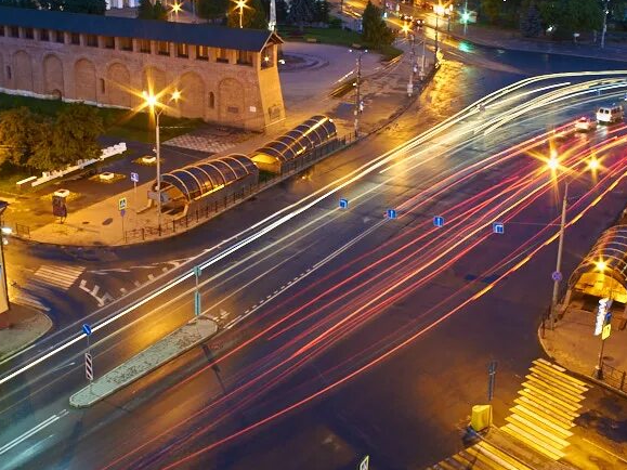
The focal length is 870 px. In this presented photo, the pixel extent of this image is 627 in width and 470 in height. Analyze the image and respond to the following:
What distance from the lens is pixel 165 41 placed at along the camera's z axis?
6809 centimetres

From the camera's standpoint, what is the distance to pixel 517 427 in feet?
101

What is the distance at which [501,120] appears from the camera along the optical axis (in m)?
71.2

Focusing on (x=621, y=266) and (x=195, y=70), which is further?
(x=195, y=70)

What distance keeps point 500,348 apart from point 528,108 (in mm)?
43443

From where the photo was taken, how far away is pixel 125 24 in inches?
2754

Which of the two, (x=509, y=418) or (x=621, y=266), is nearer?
(x=509, y=418)

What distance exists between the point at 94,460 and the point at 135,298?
475 inches

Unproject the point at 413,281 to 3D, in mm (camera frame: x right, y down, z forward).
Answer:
(4621, 2133, 41495)

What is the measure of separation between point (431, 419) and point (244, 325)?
944 cm

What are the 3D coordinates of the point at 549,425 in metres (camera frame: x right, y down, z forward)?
(8.05, 6.50, 31.16)

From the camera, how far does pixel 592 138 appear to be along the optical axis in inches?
2642

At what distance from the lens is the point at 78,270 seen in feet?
138

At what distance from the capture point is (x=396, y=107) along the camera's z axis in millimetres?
74759

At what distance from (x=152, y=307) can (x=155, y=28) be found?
36.7 m

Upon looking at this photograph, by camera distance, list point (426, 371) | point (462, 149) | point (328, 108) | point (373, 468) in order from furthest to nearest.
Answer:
point (328, 108), point (462, 149), point (426, 371), point (373, 468)

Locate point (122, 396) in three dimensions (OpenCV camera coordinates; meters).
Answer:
(-6.92, 5.88, 31.34)

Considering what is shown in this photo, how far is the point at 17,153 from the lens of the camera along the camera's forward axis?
173 ft

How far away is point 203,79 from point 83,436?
43244 mm

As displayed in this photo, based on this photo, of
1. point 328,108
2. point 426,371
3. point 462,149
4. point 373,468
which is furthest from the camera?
point 328,108

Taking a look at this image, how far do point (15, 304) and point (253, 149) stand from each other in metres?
26.9

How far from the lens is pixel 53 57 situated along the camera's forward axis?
73.5 metres

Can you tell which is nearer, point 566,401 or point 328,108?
point 566,401
